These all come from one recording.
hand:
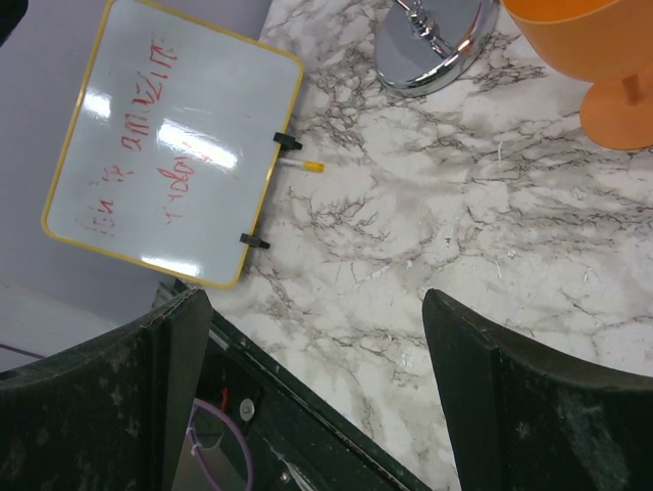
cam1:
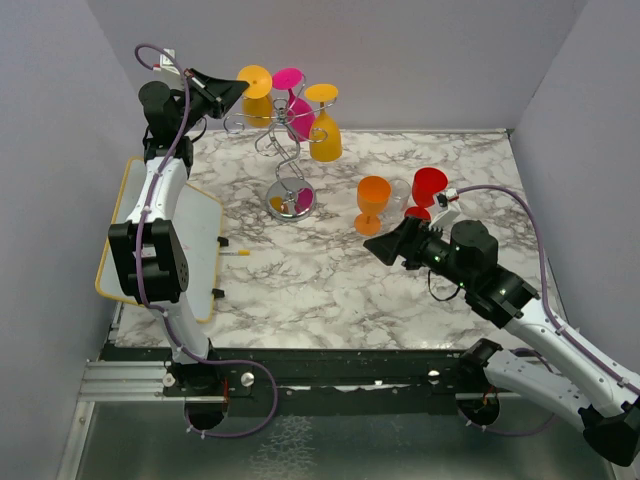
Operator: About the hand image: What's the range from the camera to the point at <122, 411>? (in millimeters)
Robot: 87
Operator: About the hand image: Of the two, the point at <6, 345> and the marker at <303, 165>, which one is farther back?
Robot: point at <6, 345>
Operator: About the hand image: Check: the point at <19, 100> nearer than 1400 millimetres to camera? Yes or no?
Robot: Yes
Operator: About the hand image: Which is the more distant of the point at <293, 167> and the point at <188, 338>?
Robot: point at <293, 167>
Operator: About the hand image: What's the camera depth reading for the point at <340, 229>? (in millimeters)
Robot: 488
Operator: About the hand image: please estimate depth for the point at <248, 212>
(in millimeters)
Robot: 575
